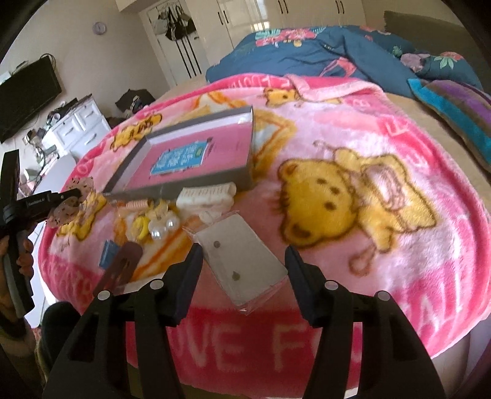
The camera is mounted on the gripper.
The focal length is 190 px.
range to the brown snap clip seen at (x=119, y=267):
19.6 cm
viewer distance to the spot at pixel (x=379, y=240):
15.5 cm
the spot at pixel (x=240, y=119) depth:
40.4 cm
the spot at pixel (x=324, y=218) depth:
19.4 cm
